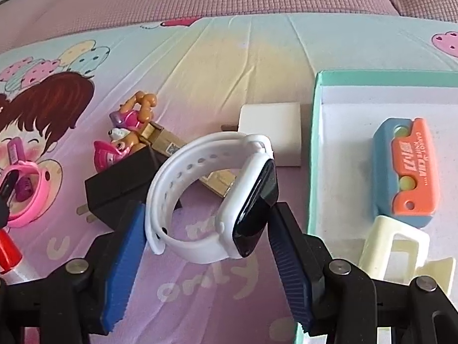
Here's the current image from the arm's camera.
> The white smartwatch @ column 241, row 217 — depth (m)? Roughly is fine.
0.10 metres
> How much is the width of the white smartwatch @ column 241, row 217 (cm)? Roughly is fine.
5 centimetres
